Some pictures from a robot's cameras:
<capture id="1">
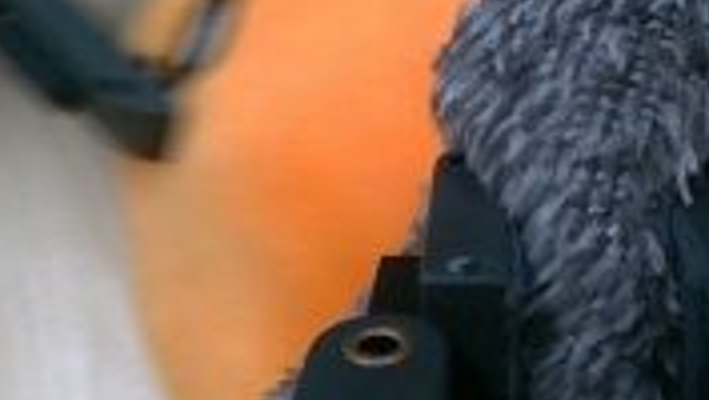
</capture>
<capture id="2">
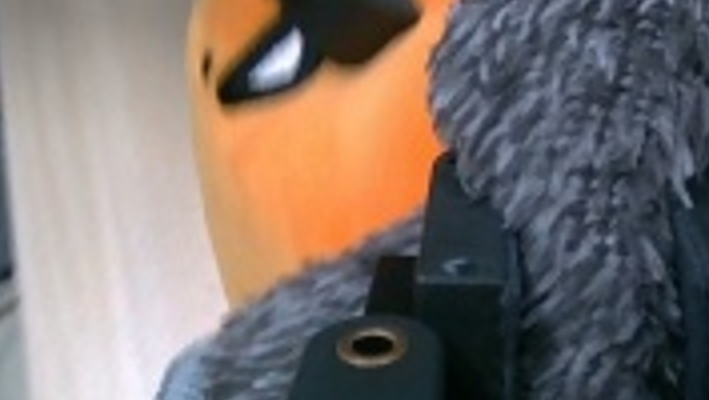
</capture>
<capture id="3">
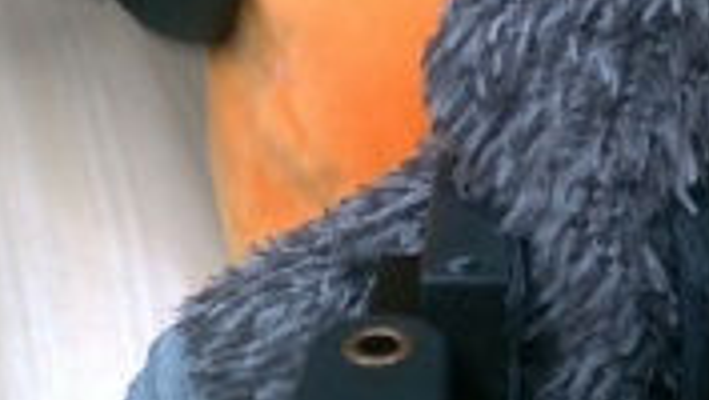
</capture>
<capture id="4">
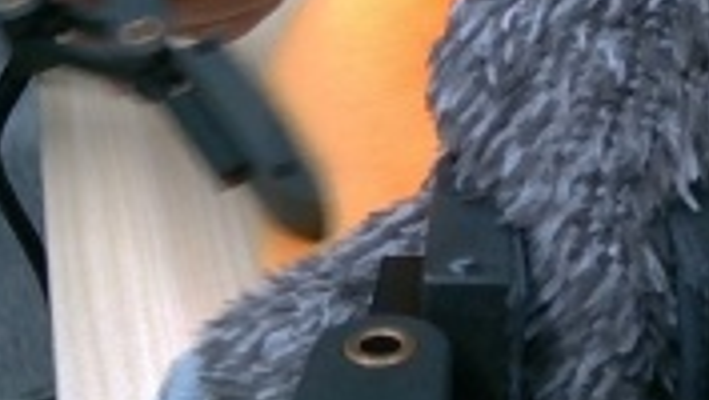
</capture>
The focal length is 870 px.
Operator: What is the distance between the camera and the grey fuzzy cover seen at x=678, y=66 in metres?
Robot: About 0.080 metres.
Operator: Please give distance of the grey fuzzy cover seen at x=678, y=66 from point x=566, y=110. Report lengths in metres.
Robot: About 0.012 metres.
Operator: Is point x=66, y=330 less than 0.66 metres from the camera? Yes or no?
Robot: Yes.
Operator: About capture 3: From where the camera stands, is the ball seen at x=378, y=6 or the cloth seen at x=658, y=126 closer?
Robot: The cloth.
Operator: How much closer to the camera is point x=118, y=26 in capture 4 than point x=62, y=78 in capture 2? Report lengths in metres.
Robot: 0.122 metres.
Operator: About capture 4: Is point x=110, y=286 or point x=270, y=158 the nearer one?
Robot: Point x=270, y=158.
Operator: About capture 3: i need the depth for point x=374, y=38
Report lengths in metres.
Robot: About 0.112 metres.
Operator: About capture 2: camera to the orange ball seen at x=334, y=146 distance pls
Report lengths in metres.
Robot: About 0.118 metres.
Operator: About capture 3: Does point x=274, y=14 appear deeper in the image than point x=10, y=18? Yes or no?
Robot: No.
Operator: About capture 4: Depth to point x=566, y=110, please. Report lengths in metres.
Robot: About 0.082 metres.
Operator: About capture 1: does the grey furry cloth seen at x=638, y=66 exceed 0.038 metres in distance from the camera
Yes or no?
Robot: Yes.
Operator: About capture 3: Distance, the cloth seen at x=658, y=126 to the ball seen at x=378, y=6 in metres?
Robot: About 0.045 metres.
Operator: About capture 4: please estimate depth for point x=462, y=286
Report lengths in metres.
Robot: About 0.073 metres.
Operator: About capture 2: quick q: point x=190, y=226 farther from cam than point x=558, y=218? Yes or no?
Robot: Yes.
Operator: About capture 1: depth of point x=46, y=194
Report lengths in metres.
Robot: About 0.265 metres.
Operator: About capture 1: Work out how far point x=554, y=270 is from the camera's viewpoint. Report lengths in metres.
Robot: About 0.079 metres.
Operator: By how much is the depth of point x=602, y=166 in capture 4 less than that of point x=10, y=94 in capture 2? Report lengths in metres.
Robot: 0.204 metres.
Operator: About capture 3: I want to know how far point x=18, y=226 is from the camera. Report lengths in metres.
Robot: About 0.245 metres.
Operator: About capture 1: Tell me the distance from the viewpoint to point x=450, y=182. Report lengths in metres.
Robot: About 0.089 metres.
